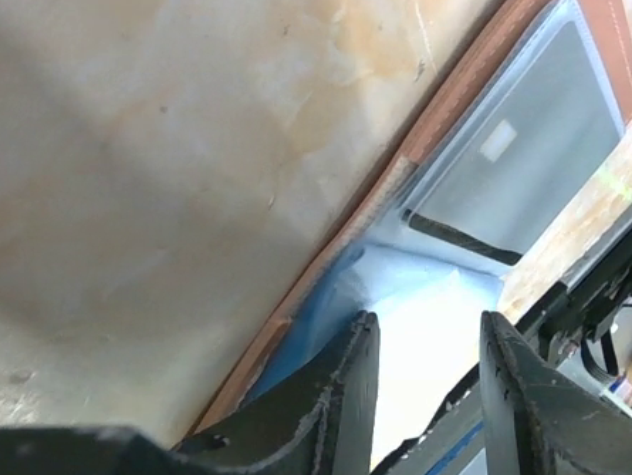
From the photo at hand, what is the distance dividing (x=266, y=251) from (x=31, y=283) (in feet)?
0.132

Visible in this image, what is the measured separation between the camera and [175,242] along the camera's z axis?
10.1cm

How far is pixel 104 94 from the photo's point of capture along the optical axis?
7.8 centimetres

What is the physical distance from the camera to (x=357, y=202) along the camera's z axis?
12.6 centimetres

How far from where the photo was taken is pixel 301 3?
0.286 feet

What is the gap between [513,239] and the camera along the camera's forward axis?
17.9 centimetres

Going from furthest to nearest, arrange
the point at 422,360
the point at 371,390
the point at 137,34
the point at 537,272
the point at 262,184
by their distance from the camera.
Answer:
1. the point at 537,272
2. the point at 422,360
3. the point at 371,390
4. the point at 262,184
5. the point at 137,34

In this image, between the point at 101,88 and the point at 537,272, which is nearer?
the point at 101,88

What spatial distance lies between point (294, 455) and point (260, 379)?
72mm

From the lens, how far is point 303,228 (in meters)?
0.120

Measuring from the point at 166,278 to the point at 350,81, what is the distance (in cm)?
4.4

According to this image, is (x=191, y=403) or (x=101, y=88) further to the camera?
(x=191, y=403)

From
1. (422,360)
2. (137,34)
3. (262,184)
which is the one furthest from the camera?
(422,360)

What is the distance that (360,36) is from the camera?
3.84 inches

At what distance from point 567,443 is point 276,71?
0.210ft

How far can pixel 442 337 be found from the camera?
0.185m

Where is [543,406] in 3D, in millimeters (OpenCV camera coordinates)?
(32, 24, 82)

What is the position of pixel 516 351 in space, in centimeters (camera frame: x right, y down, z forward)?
(3.6, 2.1, 10.6)

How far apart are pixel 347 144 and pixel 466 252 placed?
0.218 feet

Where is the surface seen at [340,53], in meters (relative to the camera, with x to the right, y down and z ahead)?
(0.004, -0.029, 0.097)

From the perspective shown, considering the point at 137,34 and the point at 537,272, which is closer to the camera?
the point at 137,34

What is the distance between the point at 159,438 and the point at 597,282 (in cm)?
24.3

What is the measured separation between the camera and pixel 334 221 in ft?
0.409
